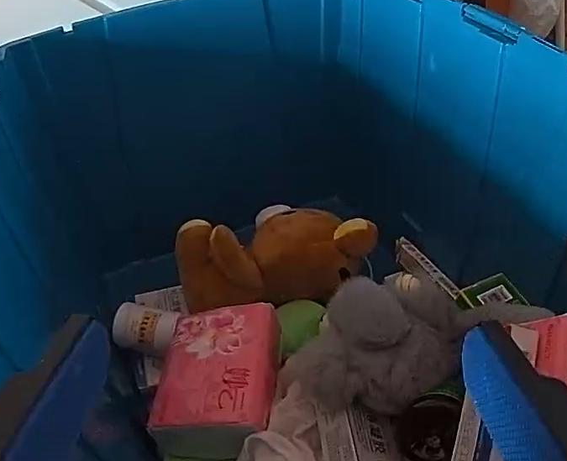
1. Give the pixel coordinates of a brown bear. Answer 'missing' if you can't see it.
283,253
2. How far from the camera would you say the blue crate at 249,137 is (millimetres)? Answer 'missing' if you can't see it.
The distance between the lens and the blue crate at 249,137 is 559 mm.
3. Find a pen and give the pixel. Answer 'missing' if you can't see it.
missing
